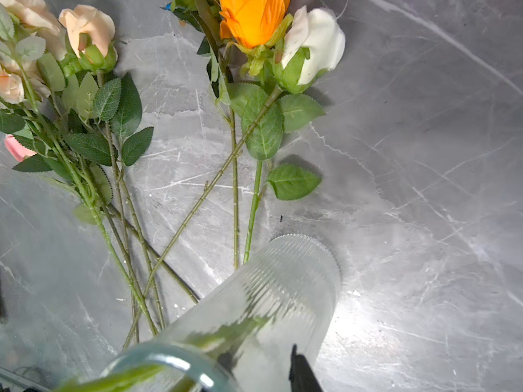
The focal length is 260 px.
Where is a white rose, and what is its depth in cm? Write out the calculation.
Location: (315, 32)
Edge pixels: (284, 42), (343, 51)
Size in pixels = sqrt((343 - 284)**2 + (51 - 42)**2) = 60 px
Real size ~ 4.8 cm
Depth = focal length * real size / size in pixels = 260 * 4.8 / 60 = 20.8 cm
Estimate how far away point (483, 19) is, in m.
0.197
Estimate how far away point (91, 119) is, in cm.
30.7
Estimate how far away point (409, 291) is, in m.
0.233
